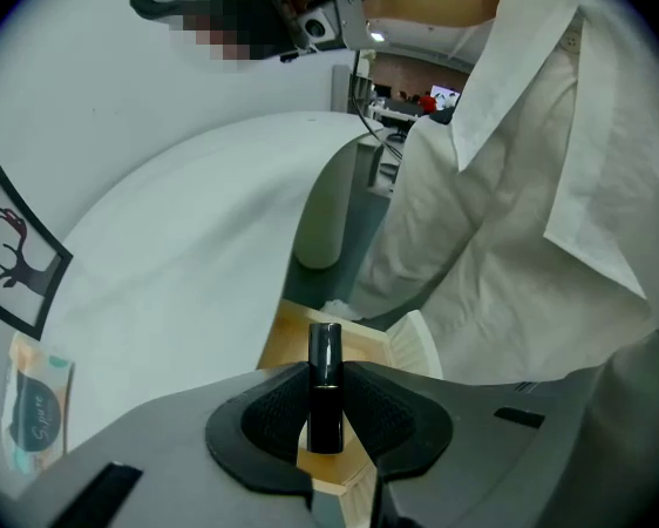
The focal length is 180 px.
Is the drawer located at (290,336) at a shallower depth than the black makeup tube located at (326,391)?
No
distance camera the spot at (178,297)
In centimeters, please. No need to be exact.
About 12 cm from the camera.
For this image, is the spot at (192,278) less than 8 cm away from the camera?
No
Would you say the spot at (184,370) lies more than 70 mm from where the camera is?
Yes
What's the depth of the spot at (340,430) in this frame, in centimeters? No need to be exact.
The depth is 8 cm.
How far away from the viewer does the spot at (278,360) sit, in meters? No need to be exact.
It's roughly 0.30 m from the lens.
